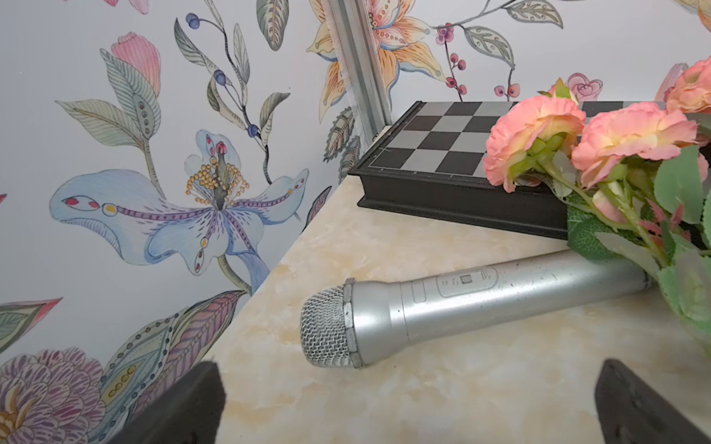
How far is the chessboard near (437,142) from me, looking through this camera, in millimetres?
369 mm
How far is the microphone near (460,301) from me, looking through this camera, in millimetres?
228 mm
How far is the point at (497,324) from me, looking through this camera, in millimetres?
244 mm
How far is the point at (80,291) from me, looking through this camera, in millimetres?
305 mm
